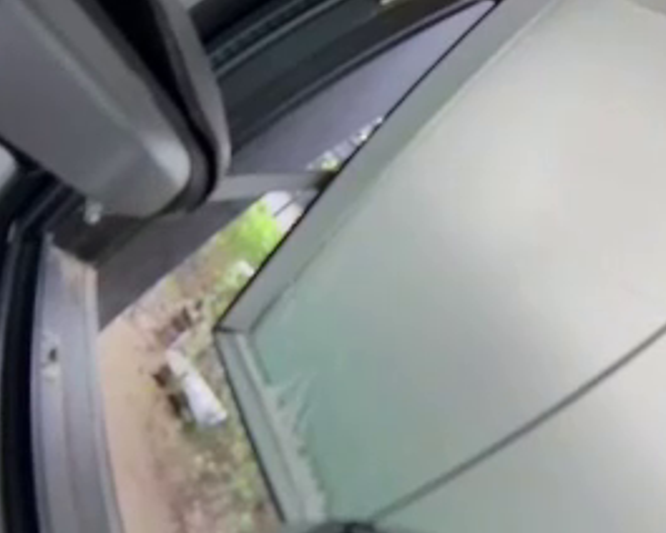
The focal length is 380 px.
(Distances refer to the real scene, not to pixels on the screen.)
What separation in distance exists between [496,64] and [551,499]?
498 mm

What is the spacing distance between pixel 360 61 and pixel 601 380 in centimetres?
43.0

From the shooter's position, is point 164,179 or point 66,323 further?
point 66,323

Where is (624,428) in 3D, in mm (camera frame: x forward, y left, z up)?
(246, -244, -125)

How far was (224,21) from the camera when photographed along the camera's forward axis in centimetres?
35.5

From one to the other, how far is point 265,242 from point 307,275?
191.6 cm

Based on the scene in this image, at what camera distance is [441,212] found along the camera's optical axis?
43.5 centimetres

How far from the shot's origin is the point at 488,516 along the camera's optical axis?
28.7 centimetres

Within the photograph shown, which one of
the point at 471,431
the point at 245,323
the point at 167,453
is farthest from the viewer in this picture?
the point at 167,453

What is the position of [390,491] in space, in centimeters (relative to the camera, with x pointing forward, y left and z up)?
(35.7, -6.3, -24.1)

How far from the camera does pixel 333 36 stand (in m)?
0.394

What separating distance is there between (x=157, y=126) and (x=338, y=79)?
429 mm

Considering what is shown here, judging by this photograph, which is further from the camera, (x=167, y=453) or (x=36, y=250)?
(x=167, y=453)

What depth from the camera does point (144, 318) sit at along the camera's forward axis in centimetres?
206.2

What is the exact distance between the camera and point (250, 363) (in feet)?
1.821

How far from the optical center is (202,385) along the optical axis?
1.856 metres

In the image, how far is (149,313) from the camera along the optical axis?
2.106 m

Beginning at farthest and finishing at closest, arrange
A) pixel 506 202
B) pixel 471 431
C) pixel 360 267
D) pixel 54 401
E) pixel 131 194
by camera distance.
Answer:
pixel 360 267 → pixel 506 202 → pixel 471 431 → pixel 54 401 → pixel 131 194

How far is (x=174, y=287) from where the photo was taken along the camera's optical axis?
7.551ft

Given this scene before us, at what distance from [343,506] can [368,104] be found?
521mm

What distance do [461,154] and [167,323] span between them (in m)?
2.072

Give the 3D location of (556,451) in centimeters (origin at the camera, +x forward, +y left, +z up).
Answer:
(27.4, -19.8, -15.5)

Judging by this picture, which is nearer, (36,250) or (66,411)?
(66,411)
